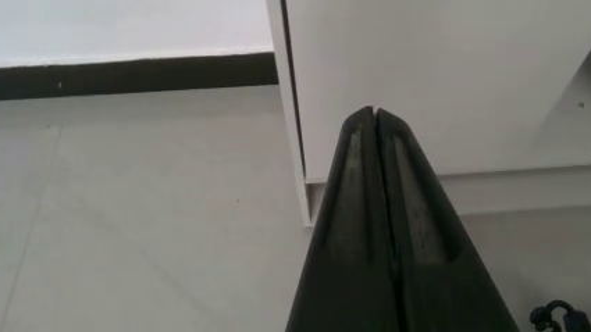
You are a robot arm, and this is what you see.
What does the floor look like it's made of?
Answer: It looks like smooth, pale tile.
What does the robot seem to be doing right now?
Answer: No clear task is under way; the gripper is closed and pointing toward the floor and a white piece of furniture.
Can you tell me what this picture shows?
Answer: A dark gripper with its fingers together is seen above a pale floor, with a white cabinet-like piece of furniture, a wall with a dark baseboard, and a small black object in the lower right corner.
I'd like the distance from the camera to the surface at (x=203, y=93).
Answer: 0.813 m
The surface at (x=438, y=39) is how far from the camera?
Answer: 0.367 m
